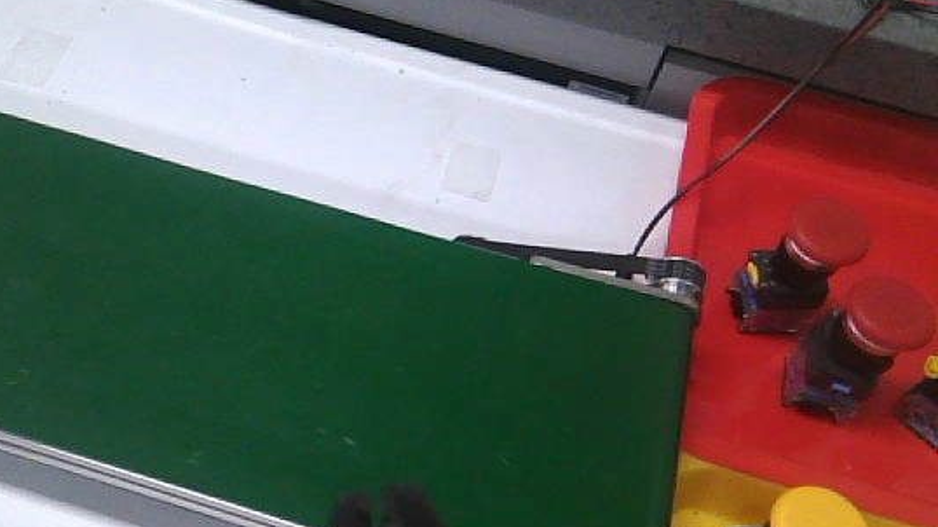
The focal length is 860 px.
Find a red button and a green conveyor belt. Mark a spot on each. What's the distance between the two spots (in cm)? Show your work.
Red button: at (827, 231), depth ~ 39.8 cm
Green conveyor belt: at (265, 351), depth ~ 35.5 cm
Offset across the image ~ 25.9 cm
Depth offset = 39.8 - 35.5 = 4.3 cm
Distance = sqrt(offset across the image**2 + depth offset**2) = sqrt(25.9**2 + 4.3**2) = 26.3 cm
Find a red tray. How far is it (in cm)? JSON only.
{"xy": [870, 159], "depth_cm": 51.3}
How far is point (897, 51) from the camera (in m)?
0.453
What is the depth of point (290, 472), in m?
0.330
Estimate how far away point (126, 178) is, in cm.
39.5
